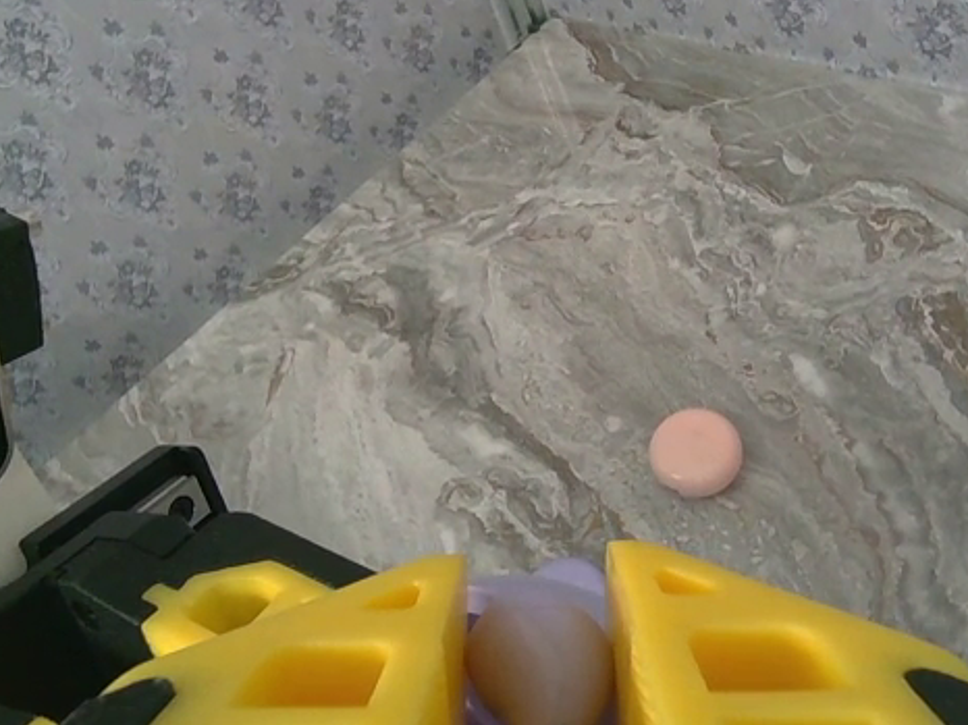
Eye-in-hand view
Were the pink disc and the pale bud swapped, would the camera then see the pale bud to the right or left of the pink disc?
right
If you faced the camera, which of your ears, right or left, would be nearer to the pink disc?
left
Compared with the pale bud, does the pink disc need the focus ring turned more toward minimum focus?
no
Dragging both straight at the camera, does the pink disc reach it after the pale bud?
yes
